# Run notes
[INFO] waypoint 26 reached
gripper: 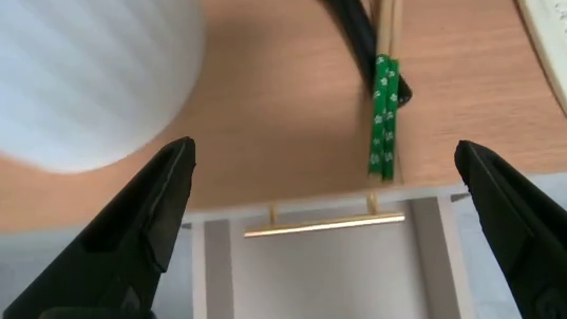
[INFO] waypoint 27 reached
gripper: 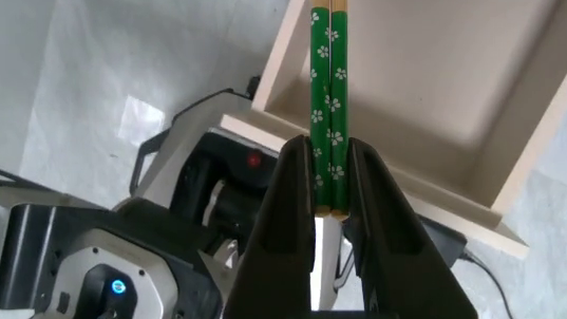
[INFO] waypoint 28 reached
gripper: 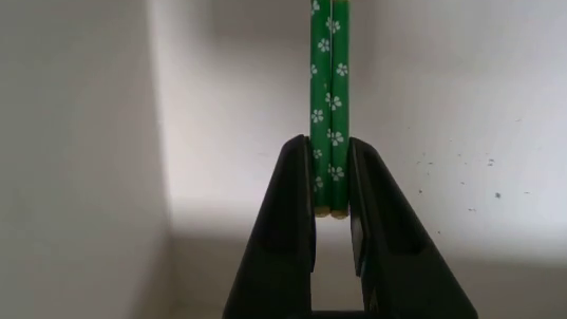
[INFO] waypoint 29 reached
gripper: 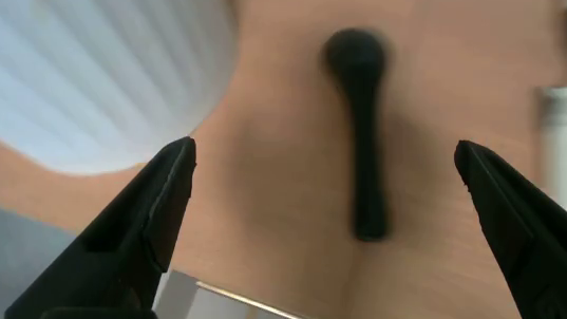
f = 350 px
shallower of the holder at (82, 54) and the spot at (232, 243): holder at (82, 54)
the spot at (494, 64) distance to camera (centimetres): 25.2
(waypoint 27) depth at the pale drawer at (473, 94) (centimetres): 54.4
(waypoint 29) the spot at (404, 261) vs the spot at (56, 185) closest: spot at (404, 261)
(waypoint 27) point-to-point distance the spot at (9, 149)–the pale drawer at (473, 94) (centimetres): 136.9
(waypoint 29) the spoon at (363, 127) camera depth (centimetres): 21.9
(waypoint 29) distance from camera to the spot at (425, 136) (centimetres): 22.8
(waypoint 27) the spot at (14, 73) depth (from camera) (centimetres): 108.5
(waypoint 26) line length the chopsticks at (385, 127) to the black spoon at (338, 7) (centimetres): 9.5
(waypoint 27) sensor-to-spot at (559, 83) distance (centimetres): 39.6
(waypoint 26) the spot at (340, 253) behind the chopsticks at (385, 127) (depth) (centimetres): 38.1
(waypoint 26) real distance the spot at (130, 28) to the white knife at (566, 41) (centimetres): 26.3
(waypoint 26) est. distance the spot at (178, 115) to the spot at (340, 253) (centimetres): 43.9
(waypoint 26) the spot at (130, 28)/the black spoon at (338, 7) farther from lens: black spoon at (338, 7)
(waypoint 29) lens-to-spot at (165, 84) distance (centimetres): 18.6
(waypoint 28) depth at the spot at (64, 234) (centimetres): 15.2
